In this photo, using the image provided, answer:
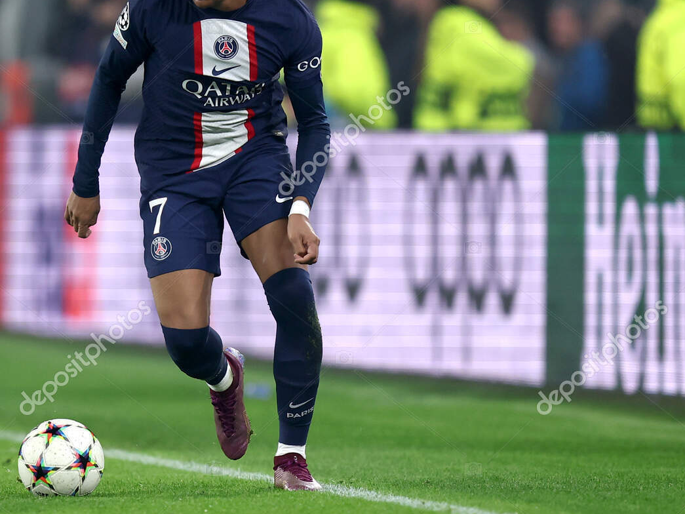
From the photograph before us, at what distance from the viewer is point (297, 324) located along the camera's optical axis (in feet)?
21.3

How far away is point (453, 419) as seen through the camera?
30.0ft

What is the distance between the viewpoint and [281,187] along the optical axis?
659 centimetres

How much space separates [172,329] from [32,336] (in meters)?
6.52

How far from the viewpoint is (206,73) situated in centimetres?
648

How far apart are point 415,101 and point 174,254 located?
6728 millimetres

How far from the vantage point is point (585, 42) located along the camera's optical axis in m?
12.8

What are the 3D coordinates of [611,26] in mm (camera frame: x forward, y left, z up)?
(12321, -1923, 1645)

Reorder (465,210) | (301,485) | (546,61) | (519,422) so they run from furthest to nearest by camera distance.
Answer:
(546,61) → (465,210) → (519,422) → (301,485)

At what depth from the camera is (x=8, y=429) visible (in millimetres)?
8796

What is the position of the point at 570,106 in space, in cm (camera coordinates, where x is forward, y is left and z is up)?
(1254, -166, 109)

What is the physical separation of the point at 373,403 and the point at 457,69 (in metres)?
2.92

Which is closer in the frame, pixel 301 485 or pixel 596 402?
pixel 301 485

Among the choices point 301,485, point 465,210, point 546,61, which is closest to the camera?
point 301,485

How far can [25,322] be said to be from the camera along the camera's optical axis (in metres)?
12.9

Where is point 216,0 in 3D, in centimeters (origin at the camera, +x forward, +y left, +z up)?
(639, 47, 96)

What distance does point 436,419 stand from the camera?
9.17 meters

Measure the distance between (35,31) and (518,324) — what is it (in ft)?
23.7

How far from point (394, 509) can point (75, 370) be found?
18.0 feet

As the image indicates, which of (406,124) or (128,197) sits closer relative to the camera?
(128,197)

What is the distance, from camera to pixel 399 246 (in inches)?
432

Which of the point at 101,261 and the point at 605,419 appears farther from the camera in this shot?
the point at 101,261

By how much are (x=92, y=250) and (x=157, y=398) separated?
8.87ft
